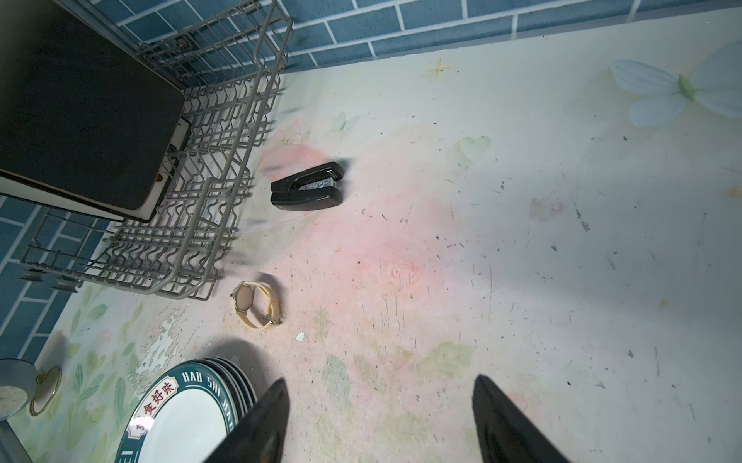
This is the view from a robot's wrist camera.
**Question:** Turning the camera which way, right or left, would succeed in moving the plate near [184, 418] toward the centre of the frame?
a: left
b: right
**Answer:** a

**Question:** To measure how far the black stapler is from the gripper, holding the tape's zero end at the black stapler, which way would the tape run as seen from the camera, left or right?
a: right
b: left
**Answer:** a

